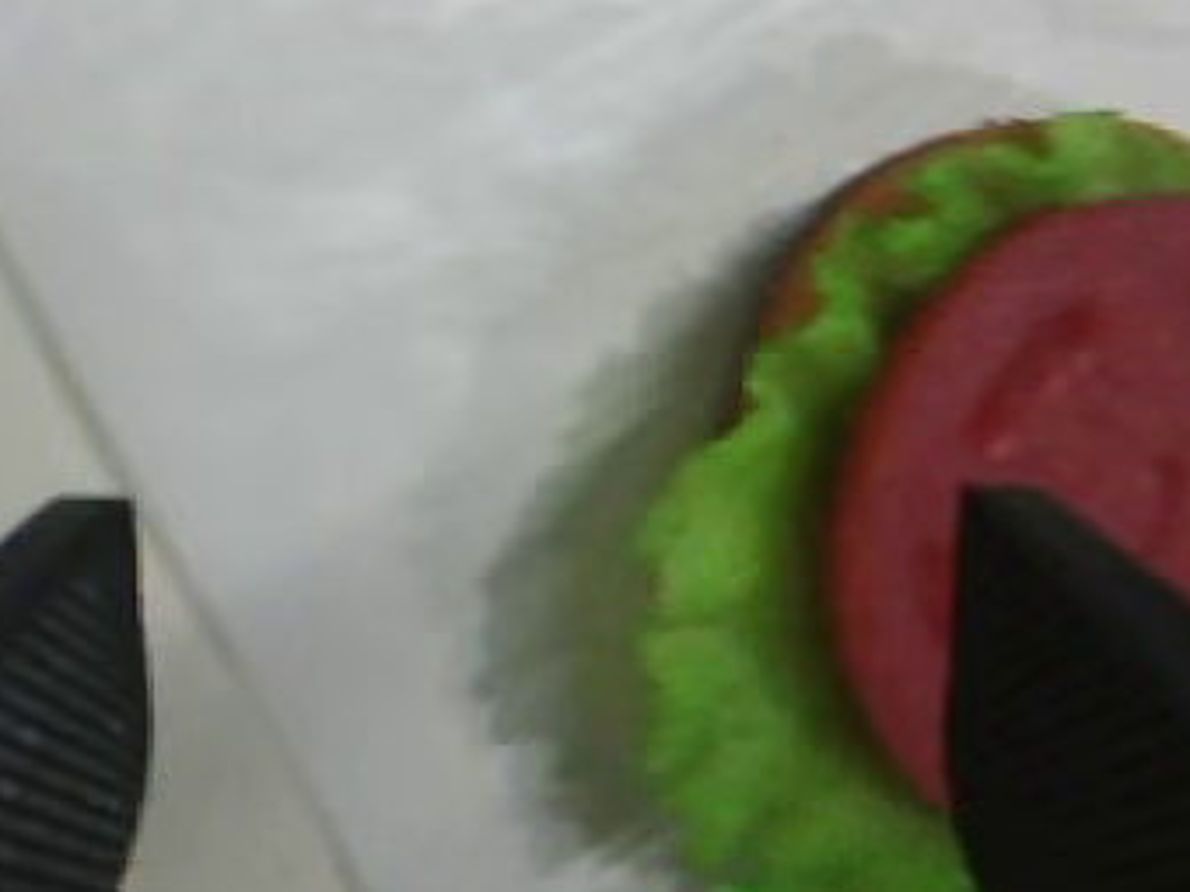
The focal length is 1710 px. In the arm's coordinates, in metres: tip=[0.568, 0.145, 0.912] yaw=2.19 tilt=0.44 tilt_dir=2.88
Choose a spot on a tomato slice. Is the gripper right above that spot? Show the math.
Tomato slice: pixel (1146, 358)
Going straight down, the gripper lands at: (300, 392)
Error right in the picture: about 0.094 m
Error up in the picture: about 0.003 m
Picture right, in the arm's axes = (cos(yaw), sin(yaw)) = (cos(2.19), sin(2.19)) = (-0.580, 0.814)
Picture up, in the arm's axes = (-sin(yaw), cos(yaw)) = (-0.814, -0.580)
Move = error right * picture right + error up * picture up = 0.094 * (-0.580, 0.814) + 0.003 * (-0.814, -0.580) = (-0.057, 0.075) m
Goal = tip + move = (0.568, 0.145) + (-0.057, 0.075) = (0.511, 0.220) m
Distance to move = sqrt((-0.057)^2 + 0.075^2) = 0.094 m
Lined up (within 0.02 m)? 0.094 >= 0.02, so no
